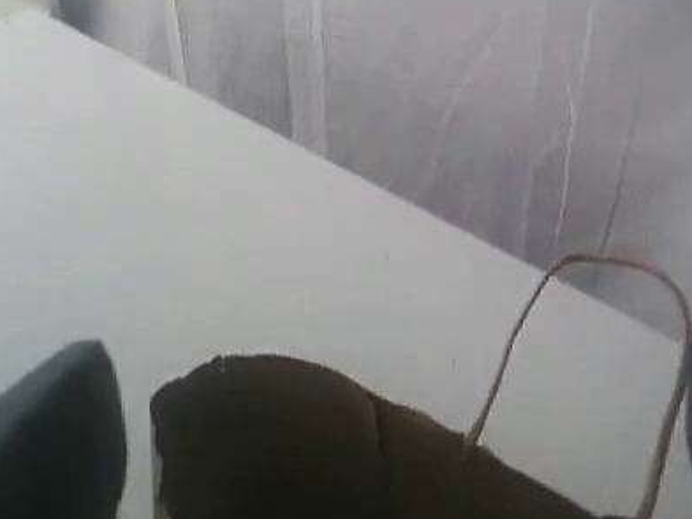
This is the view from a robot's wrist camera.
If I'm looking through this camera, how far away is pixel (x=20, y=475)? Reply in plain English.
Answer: Approximately 9.6 cm.
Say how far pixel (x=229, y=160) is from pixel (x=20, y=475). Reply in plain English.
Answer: Approximately 82.2 cm.
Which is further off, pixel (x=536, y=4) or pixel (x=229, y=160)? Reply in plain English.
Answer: Pixel (x=229, y=160) is the more distant one.
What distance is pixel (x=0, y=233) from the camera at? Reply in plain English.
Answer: Somewhere near 81.2 cm.
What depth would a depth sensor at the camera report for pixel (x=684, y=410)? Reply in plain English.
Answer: Looks like 64.4 cm.
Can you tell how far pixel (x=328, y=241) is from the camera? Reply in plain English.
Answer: I'd estimate 79.9 cm.
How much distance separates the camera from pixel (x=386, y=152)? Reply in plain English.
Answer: Estimated at 97.0 cm.
